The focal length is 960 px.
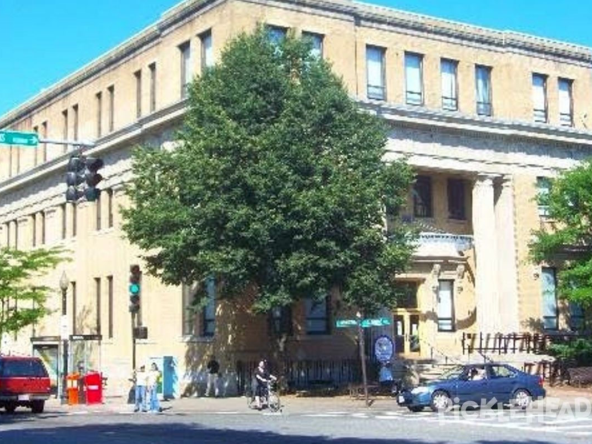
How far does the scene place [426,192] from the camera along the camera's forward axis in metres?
46.0

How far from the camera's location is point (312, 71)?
3409 cm

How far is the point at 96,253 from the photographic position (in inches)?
1951

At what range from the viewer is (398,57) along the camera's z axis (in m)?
43.6

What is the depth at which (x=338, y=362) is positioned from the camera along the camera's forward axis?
3930 centimetres

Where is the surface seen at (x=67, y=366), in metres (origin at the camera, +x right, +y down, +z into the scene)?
(-9.05, 5.70, 38.22)

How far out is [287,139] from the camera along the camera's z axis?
105 feet

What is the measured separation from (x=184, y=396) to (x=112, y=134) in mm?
14230

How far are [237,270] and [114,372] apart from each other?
58.0ft

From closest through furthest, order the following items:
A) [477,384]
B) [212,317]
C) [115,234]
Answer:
[477,384], [212,317], [115,234]

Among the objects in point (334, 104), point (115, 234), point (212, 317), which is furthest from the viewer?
point (115, 234)

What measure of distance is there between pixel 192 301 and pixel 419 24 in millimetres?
16941

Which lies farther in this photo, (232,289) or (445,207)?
(445,207)

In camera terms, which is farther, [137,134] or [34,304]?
[34,304]

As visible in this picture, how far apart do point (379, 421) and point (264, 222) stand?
9.01m

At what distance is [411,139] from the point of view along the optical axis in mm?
43026

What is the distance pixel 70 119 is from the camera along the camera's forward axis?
2101 inches

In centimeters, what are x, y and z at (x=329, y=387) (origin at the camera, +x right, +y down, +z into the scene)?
(131, 638, 3724)

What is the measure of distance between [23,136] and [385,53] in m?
26.3

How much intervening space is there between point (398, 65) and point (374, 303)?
573 inches

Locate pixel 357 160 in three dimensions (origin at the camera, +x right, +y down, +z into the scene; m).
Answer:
(2.10, -2.13, 33.14)

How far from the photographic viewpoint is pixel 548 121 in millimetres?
47692

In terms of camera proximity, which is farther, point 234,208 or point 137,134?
point 137,134
